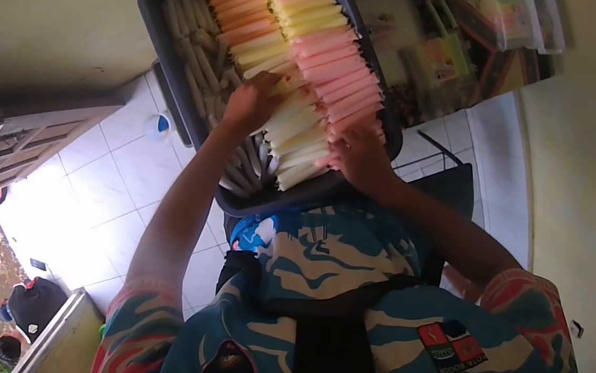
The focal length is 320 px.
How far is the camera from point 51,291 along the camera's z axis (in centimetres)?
157.9

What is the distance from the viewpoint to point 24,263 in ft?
6.03

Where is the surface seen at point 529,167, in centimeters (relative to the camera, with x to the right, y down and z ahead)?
(103.7, -7.2, 116.7)

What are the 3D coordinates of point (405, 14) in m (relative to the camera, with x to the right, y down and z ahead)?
(0.257, -0.392, 0.641)

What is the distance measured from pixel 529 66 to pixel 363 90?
2.065 ft

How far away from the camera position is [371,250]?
0.46 meters

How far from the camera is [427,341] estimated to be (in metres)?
0.23

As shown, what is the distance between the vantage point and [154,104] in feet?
4.00

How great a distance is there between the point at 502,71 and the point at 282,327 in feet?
2.79

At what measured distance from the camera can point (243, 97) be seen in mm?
509

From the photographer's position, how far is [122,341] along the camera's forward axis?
0.25 meters

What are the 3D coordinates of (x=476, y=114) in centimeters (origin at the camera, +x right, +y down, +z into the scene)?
(88.4, -34.3, 138.7)

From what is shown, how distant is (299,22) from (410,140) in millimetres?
1051

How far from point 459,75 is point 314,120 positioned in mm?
416

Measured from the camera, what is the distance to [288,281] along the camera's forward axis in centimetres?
36.6

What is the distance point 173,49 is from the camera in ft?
1.74
